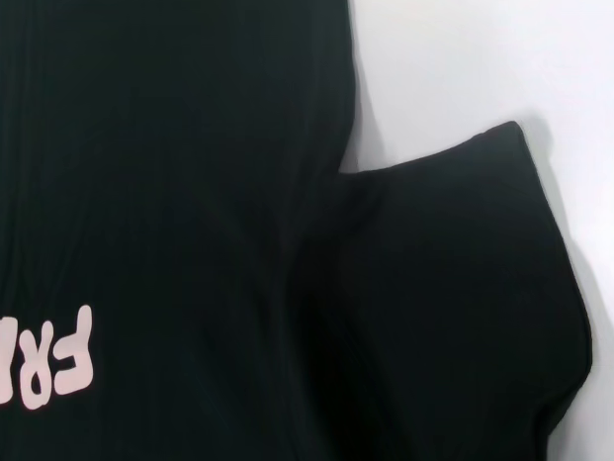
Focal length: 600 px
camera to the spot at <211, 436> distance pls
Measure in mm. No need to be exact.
around 271mm

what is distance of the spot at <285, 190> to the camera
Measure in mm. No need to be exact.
around 276mm

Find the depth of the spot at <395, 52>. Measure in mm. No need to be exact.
around 258mm

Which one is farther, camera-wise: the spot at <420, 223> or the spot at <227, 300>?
the spot at <227, 300>

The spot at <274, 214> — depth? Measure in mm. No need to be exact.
around 277mm

